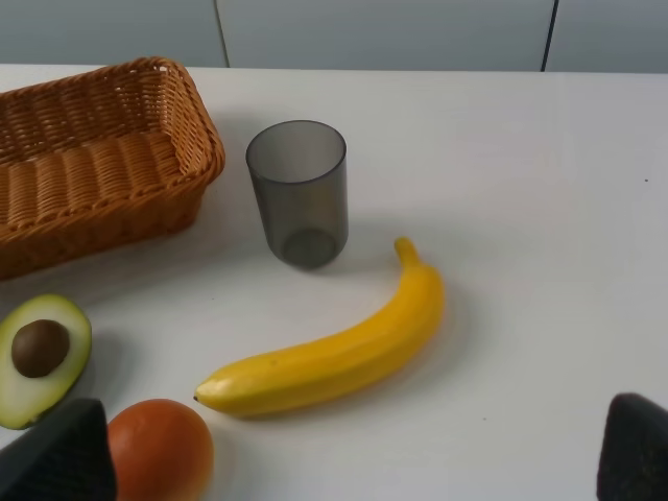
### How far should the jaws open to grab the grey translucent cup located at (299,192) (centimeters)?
About 6.4cm, judging by the image.

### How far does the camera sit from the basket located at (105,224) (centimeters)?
Approximately 46.9cm.

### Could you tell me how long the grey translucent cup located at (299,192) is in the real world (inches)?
I'd put the grey translucent cup located at (299,192) at 4.4in.

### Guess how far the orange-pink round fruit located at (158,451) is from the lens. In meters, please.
Depth: 0.344m.

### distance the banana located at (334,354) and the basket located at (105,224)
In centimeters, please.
That's roughly 20.2cm.

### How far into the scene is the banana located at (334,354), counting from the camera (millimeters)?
It's 397mm away.

